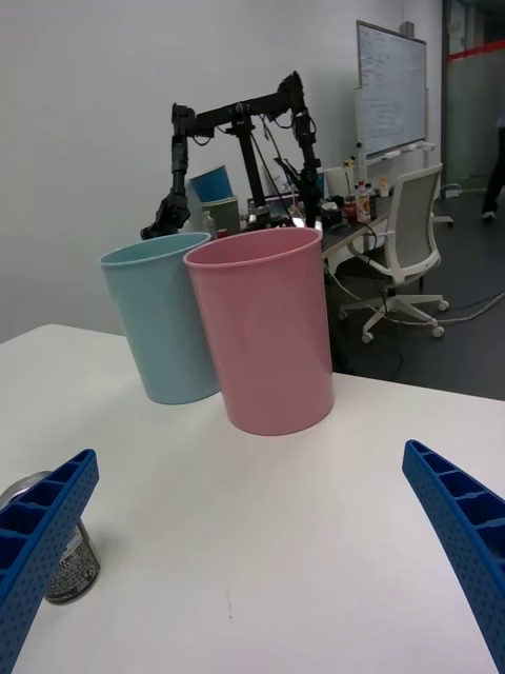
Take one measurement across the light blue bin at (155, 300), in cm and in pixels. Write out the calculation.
Actual size: about 25.9 cm
Opposite edges: (155, 239), (164, 402)
Apparent size = sqrt((164 - 155)^2 + (402 - 239)^2) = 163 px
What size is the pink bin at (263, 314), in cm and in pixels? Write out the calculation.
Actual size: about 26.5 cm
Opposite edges: (251, 233), (268, 434)
Apparent size = sqrt((268 - 251)^2 + (434 - 233)^2) = 202 px
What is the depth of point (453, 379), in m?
1.99
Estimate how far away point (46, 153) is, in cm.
156.5
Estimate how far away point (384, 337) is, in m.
2.52
